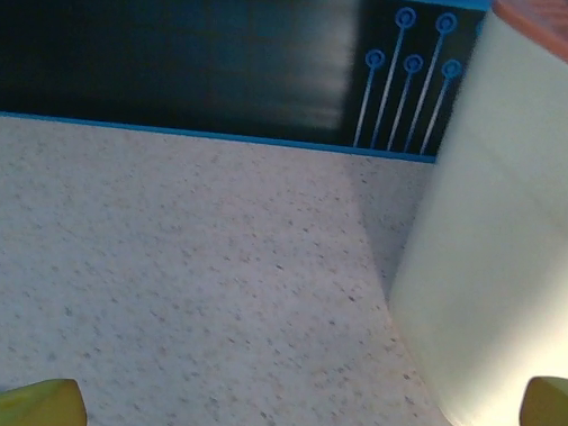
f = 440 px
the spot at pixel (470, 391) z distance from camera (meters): 0.226
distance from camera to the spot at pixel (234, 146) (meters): 0.440
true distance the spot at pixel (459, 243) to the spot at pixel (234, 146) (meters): 0.274
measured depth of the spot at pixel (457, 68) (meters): 0.420
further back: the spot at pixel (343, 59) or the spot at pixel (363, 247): spot at pixel (343, 59)
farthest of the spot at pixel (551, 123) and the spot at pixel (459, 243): spot at pixel (459, 243)
